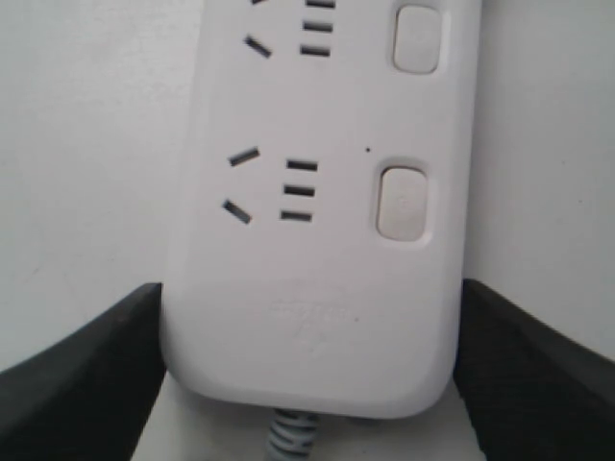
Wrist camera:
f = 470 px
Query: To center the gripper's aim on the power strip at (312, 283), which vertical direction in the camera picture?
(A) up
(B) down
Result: A
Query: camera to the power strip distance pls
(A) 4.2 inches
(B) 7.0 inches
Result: A
